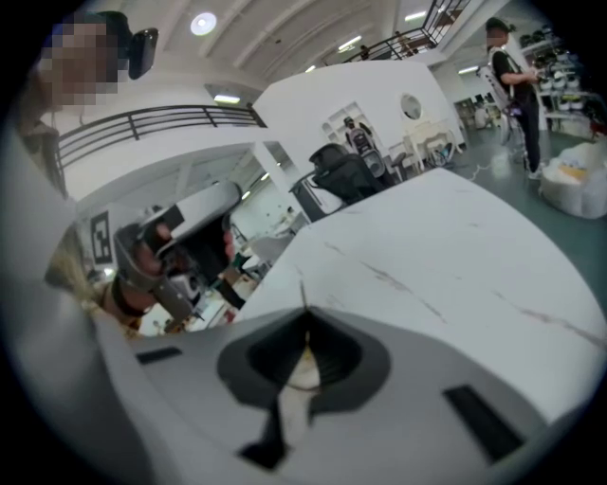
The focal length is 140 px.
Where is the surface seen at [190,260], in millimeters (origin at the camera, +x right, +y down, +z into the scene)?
(-138, 26, 136)

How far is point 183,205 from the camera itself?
0.339 ft

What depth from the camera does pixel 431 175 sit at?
0.384 metres

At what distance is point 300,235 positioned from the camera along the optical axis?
692 millimetres

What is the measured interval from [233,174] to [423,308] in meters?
4.843

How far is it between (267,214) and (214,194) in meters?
6.500

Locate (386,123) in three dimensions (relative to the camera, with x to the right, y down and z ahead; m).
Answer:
(1.566, -2.312, 2.203)

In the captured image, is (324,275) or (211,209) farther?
(324,275)

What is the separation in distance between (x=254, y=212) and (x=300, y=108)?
4846mm

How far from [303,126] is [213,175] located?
8.360 feet

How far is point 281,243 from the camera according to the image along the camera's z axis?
1361mm

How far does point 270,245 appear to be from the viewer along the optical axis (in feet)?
4.323

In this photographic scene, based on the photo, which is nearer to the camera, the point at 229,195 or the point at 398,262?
the point at 229,195

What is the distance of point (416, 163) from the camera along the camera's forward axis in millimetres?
2314

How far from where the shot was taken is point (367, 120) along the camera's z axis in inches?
90.32

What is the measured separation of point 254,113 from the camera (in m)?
2.953

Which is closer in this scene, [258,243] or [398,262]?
[398,262]

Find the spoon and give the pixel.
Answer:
(302,290)
